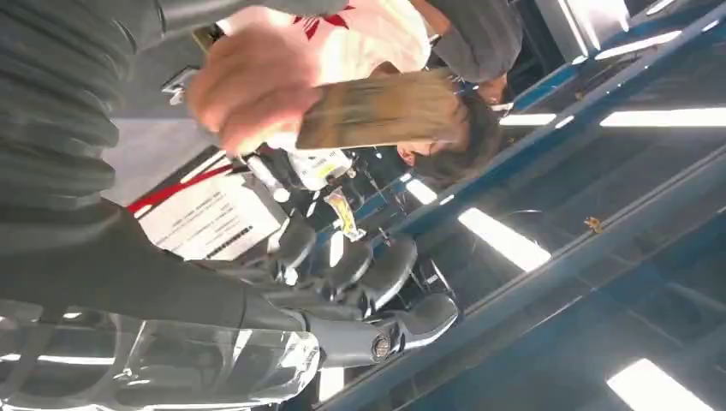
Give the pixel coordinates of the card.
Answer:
(377,110)

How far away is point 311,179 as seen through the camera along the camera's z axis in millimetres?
2114
